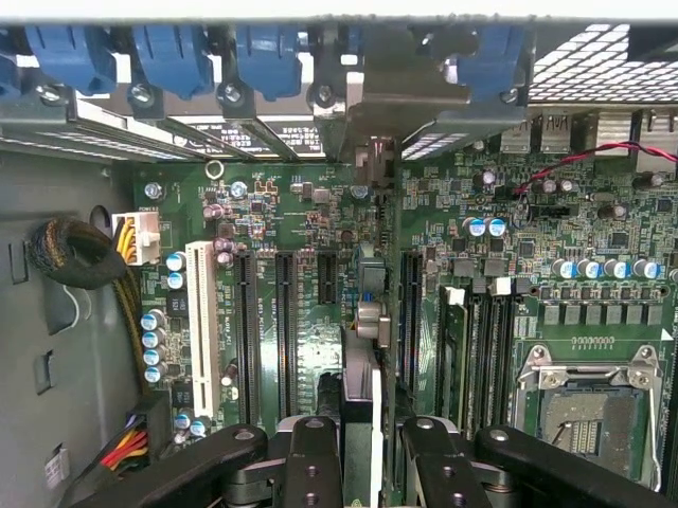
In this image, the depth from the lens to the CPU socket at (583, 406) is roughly 8 inches.
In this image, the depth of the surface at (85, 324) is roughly 7 inches.
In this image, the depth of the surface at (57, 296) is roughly 6 inches.
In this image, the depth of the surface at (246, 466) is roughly 4 inches.
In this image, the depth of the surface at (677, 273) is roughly 8 inches.
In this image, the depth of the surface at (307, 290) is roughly 8 inches.
